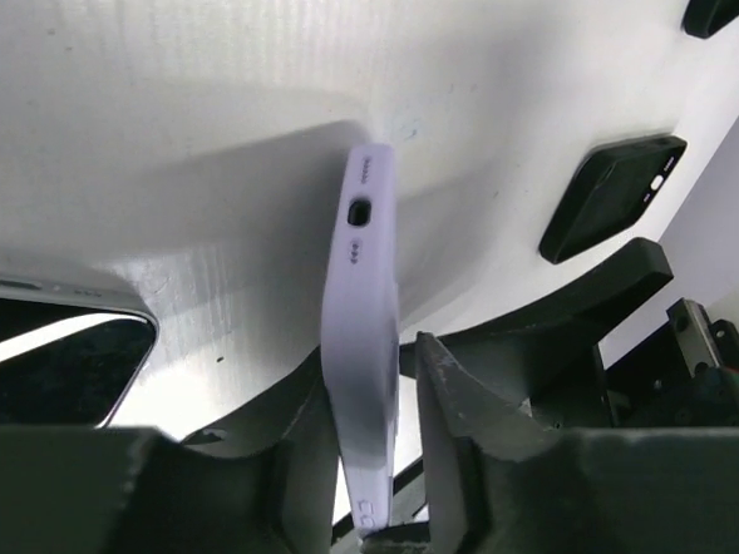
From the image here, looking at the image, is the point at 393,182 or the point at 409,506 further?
the point at 409,506

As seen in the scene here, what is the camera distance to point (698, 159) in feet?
1.533

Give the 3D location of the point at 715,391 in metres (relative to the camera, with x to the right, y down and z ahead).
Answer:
(0.108, 0.036, 0.149)

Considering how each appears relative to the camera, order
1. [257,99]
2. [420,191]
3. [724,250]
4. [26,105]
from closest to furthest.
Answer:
[26,105], [257,99], [420,191], [724,250]

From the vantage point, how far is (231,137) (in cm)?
11.3

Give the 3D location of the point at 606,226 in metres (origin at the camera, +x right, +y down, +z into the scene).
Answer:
(0.171, -0.037, 0.349)

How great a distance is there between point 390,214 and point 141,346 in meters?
0.071

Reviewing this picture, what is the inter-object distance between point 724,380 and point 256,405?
0.469 ft

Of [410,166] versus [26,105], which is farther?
[410,166]

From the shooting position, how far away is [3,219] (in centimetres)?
9.1

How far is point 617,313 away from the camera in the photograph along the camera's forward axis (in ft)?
0.603

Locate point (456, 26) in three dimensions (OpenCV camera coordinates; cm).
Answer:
(2.5, -7.1, 14.0)

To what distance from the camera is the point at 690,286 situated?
0.595 m

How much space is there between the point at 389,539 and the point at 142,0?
166mm

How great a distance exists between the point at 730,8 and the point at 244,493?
1.089 feet

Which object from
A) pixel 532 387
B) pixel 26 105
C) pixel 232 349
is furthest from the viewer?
pixel 532 387

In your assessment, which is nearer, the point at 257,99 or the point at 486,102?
the point at 257,99

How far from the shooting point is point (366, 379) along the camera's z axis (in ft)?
0.344

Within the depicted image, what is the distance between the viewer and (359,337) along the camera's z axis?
101 mm

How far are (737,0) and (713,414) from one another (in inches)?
9.34

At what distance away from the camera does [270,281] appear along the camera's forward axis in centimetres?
15.1

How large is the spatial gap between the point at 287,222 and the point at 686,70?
290mm

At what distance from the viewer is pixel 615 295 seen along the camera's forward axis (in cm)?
17.8
